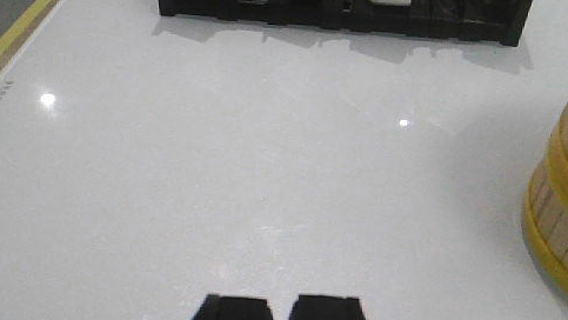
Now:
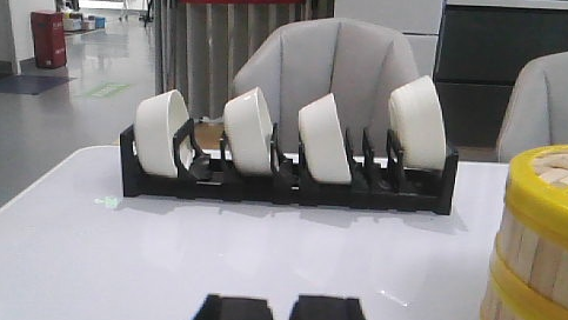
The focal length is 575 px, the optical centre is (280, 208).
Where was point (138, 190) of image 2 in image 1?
[175, 8]
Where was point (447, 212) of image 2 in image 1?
[514, 43]
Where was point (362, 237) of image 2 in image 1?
[416, 76]
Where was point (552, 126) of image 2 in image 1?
out of view
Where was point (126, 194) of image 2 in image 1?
[163, 13]
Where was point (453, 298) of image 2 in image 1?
[503, 160]
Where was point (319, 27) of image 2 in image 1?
out of view
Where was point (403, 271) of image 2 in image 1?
[455, 124]
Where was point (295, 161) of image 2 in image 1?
out of view
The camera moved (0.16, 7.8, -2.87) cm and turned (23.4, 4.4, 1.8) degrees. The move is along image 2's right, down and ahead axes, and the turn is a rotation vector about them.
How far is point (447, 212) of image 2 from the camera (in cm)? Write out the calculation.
Match in image 1: (514, 43)
Lens distortion: small
With the camera's turn undone = (514, 43) rotated by (-23.4, -4.4, -1.8) degrees = (456, 278)
Shift in y = 278 - 212 = 66 px
Pixels from centre = 278 - 208 = 70 px
Depth = (focal length · move down - pixels from centre · move ahead) / shift = (575 · 7.8 - 70 · (-2.87)) / 66 = (4485 - (-200.9)) / 66 = 4685.9 / 66 = 71.0 cm
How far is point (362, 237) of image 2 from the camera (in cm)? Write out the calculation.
Match in image 1: (416, 76)
Lens distortion: small
With the camera's turn undone = (416, 76) rotated by (-23.4, -4.4, -1.8) degrees = (368, 311)
Shift in y = 311 - 237 = 74 px
Pixels from centre = 311 - 208 = 103 px
Depth = (focal length · move down - pixels from centre · move ahead) / shift = (575 · 7.8 - 103 · (-2.87)) / 74 = (4485 - (-295.61)) / 74 = 4780.61 / 74 = 64.6 cm
